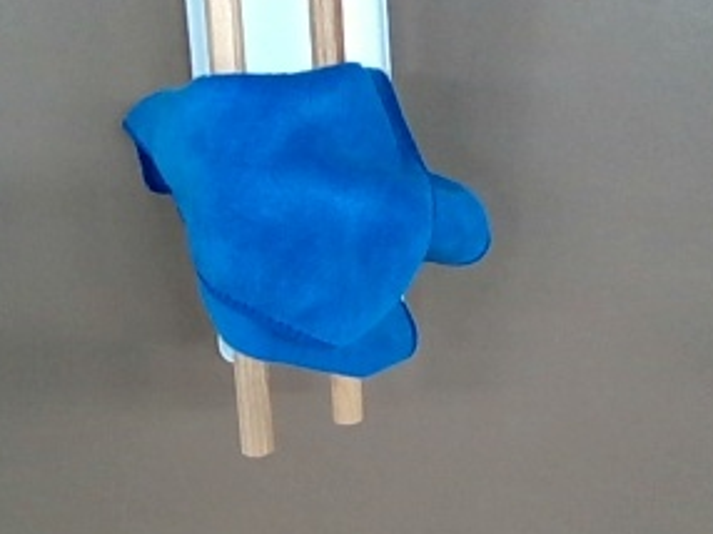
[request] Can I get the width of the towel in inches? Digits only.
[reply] 4.6
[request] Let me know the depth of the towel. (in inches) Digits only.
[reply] 15.7
